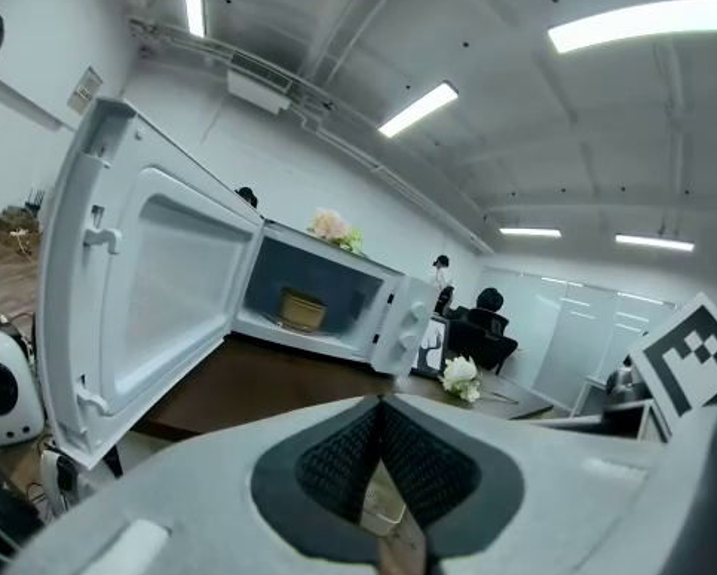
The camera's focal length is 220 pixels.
Tell me how far into the scene point (308, 118) sits, measured from the camera.
a. 46.1 feet
b. 21.3 feet
c. 9.8 feet
c.
what's the real distance point (310, 339) to point (462, 376)
a. 1.3 feet
b. 0.7 feet
a.
Which of the two, point (394, 195) or point (310, 339), is further from the camera?
a. point (394, 195)
b. point (310, 339)
a.
I want the one farther from the camera, point (214, 444) or point (462, 376).
a. point (214, 444)
b. point (462, 376)
b.
Estimate the distance that separates point (530, 180) and point (214, 444).
a. 31.2 feet
b. 16.5 feet
c. 4.6 feet
d. 8.7 feet
b.
Checking: how far is point (530, 180) from my camera right now?
a. 2.9 feet
b. 7.0 feet
c. 4.5 feet
d. 10.7 feet
d.
What distance separates point (308, 118) from point (394, 195)?
a. 3.7 feet
b. 6.8 feet
b.
